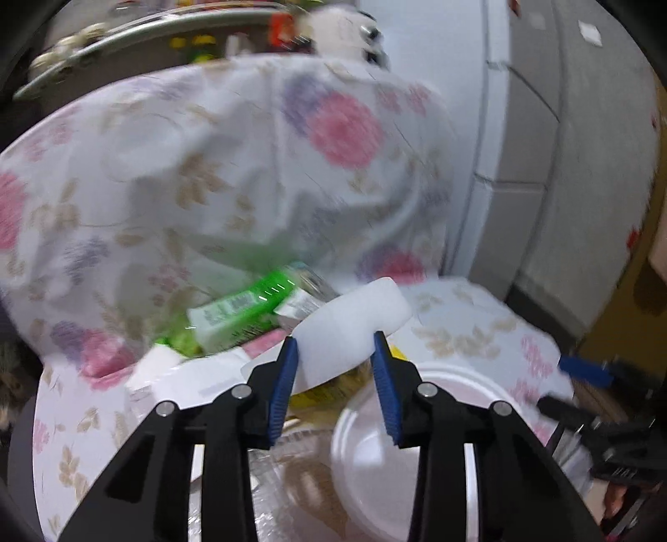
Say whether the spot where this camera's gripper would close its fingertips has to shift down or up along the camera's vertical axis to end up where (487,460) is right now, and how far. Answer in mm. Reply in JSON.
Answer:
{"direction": "down", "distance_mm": 17}

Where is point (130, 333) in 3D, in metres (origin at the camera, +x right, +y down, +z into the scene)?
(-0.254, 0.065, 0.244)

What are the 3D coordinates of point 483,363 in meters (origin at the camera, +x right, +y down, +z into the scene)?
(0.185, 0.101, 0.266)

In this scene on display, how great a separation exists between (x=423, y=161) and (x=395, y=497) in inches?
16.71

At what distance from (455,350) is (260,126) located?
0.36 metres

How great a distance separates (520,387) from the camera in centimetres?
22.7

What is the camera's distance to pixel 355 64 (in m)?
0.28

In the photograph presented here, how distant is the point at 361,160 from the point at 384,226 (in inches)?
4.21

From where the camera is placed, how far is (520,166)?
0.45m

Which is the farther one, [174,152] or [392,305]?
[174,152]

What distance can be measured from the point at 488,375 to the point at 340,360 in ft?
0.77

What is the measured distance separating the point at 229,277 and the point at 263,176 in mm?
131

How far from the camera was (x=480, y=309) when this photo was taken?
1.131 ft

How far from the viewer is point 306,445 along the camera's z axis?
192 mm

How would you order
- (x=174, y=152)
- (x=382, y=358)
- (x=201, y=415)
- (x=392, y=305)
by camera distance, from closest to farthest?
1. (x=201, y=415)
2. (x=382, y=358)
3. (x=392, y=305)
4. (x=174, y=152)

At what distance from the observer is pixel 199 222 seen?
25.0 centimetres

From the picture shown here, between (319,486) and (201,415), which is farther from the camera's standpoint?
(319,486)

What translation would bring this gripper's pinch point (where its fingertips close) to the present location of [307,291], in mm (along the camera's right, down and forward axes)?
(-28, -24, 154)

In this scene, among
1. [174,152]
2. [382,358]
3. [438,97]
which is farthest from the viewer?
[438,97]

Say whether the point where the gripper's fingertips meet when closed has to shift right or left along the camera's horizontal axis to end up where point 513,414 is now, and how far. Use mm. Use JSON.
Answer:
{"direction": "right", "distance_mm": 57}

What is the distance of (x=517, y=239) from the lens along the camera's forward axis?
66.1 cm

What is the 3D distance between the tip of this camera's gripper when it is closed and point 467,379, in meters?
0.12

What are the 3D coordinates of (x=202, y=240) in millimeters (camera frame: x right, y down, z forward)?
(-147, -47, 263)

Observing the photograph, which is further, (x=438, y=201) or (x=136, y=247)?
(x=438, y=201)

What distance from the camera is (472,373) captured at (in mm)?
176

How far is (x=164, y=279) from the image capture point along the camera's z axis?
0.820 feet

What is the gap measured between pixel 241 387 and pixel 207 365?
0.18 m
